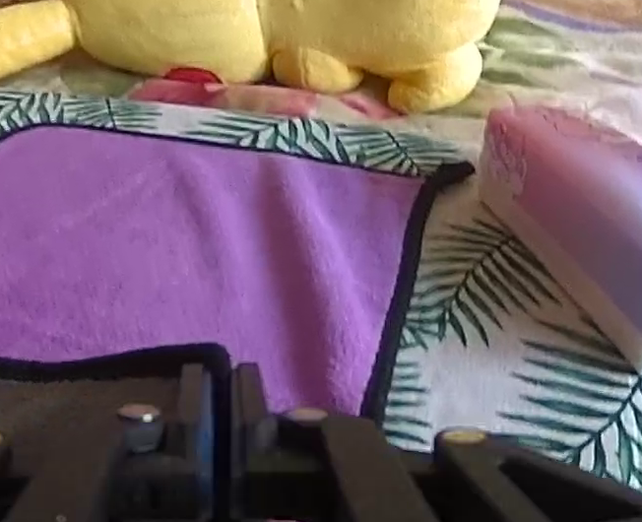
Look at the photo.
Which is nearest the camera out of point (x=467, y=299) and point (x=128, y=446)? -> point (x=128, y=446)
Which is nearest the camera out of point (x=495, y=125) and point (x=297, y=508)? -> point (x=297, y=508)
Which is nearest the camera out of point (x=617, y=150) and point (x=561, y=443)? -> point (x=561, y=443)
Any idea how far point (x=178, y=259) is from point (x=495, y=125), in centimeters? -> 17.2
